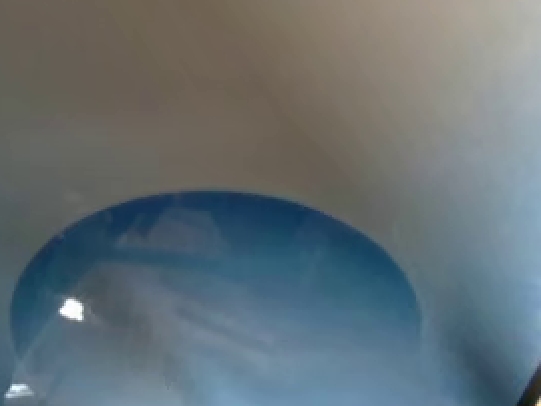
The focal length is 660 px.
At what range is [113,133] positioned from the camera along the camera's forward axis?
0.064 m

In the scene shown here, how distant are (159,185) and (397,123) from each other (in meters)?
0.025

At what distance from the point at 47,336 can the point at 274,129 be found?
36 millimetres

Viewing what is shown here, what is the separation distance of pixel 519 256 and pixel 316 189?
0.075 ft

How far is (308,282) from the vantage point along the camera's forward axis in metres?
0.074

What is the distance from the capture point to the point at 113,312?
74mm

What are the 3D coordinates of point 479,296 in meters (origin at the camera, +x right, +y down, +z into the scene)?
(0.023, 0.010, 0.074)

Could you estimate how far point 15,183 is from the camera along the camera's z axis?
2.60 inches

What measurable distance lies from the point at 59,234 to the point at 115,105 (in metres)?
0.016

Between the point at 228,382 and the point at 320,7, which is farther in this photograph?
the point at 228,382

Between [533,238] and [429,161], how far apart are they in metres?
0.014

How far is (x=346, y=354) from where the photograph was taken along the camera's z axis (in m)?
0.078

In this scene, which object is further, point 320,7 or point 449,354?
point 449,354

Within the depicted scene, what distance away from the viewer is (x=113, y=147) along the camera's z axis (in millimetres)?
65

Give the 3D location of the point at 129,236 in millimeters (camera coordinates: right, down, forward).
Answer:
(-15, 4, 70)

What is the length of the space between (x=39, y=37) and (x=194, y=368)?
0.137 ft

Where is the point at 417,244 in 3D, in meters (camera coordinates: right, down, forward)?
(0.016, 0.004, 0.071)

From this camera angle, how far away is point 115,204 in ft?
0.223

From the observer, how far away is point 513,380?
79 millimetres

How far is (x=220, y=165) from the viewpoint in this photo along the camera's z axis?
0.218ft
